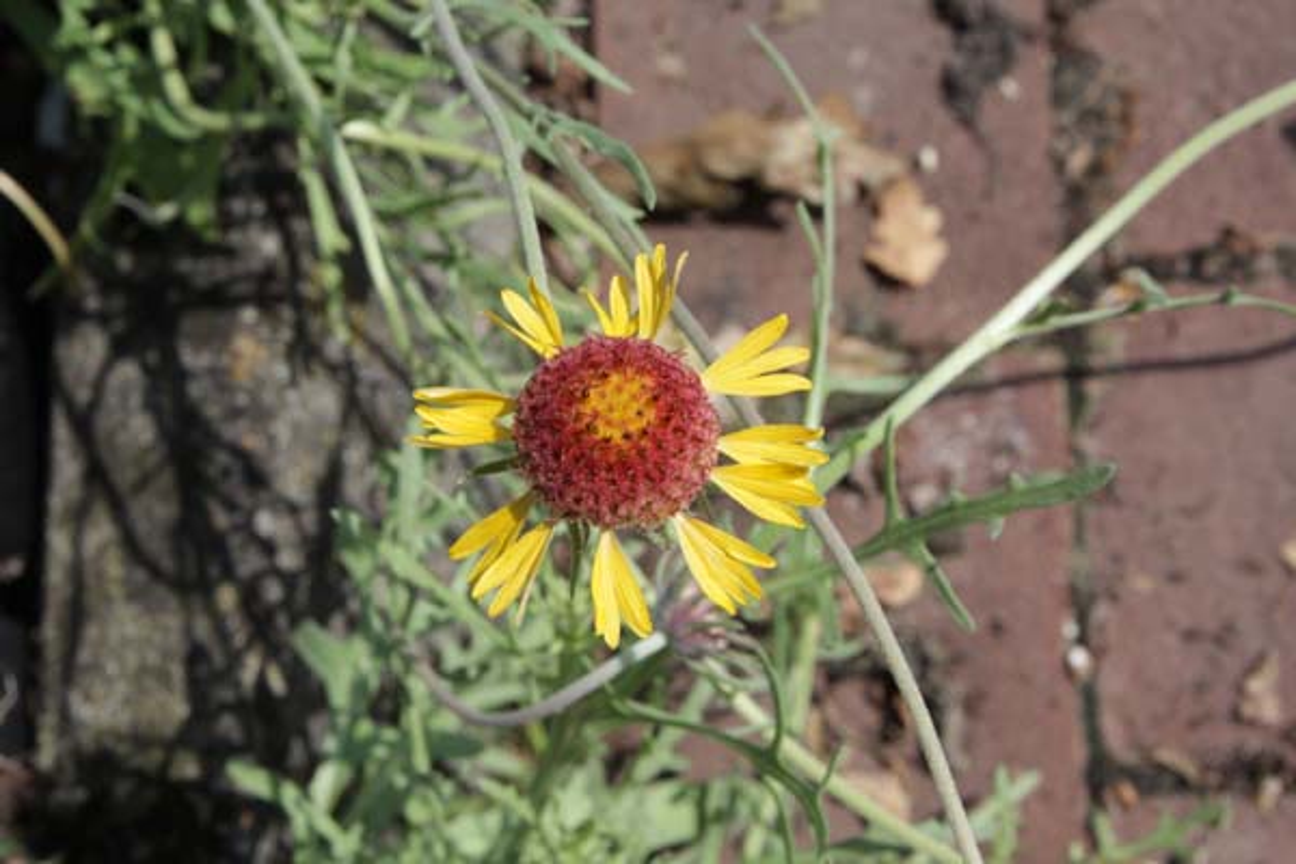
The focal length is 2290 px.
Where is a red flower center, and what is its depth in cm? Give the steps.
Location: (616, 433)
Opposite edges: (517, 413), (716, 452)
Apparent size = √((716 - 517)² + (452 - 413)²) = 203 px
Actual size ≈ 2.4 cm
Distance = focal length · actual size / apparent size = 2290 · 2.4 / 203 = 27.1 cm
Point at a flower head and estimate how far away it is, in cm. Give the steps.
Location: (627, 450)
Opposite edges: (411, 441), (821, 433)
Apparent size = √((821 - 411)² + (441 - 433)²) = 410 px
Actual size ≈ 4.9 cm
Distance = focal length · actual size / apparent size = 2290 · 4.9 / 410 = 27.4 cm
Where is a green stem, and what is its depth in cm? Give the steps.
Location: (817, 245)
Opposite edges: (752, 24), (821, 422)
Apparent size = √((821 - 752)² + (422 - 24)²) = 404 px
Actual size ≈ 5.6 cm
Distance = focal length · actual size / apparent size = 2290 · 5.6 / 404 = 31.7 cm
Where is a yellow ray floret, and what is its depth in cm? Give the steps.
Location: (616, 592)
Opposite edges: (603, 532), (618, 642)
Apparent size = √((618 - 603)² + (642 - 532)²) = 111 px
Actual size ≈ 1.3 cm
Distance = focal length · actual size / apparent size = 2290 · 1.3 / 111 = 26.8 cm
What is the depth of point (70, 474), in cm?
40.7
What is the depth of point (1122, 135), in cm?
42.6
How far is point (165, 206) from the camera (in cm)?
39.6
